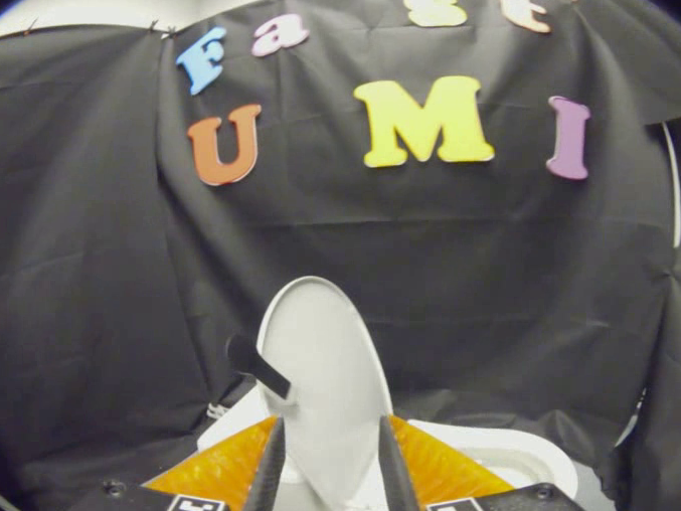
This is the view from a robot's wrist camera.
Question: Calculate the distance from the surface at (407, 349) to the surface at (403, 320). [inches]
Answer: About 5.4 inches.

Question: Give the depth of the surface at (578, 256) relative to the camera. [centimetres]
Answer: About 86.5 centimetres.

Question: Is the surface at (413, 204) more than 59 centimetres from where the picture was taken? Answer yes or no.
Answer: Yes.

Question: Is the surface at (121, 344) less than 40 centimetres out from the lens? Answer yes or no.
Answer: No.

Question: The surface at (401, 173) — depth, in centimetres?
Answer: About 98.5 centimetres.

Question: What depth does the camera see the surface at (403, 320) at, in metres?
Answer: About 1.110 metres.

